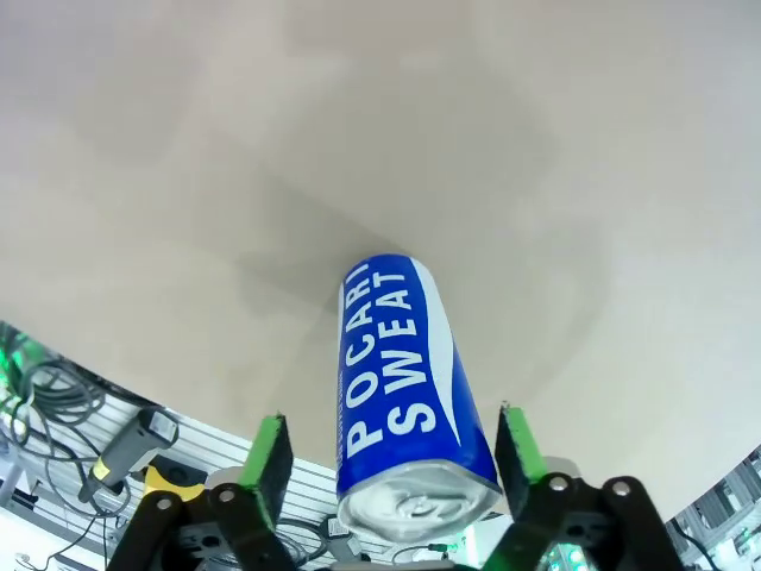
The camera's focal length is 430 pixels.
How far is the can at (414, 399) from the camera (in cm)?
13.5
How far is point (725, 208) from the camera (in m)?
0.209
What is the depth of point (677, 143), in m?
0.186
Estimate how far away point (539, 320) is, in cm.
24.2
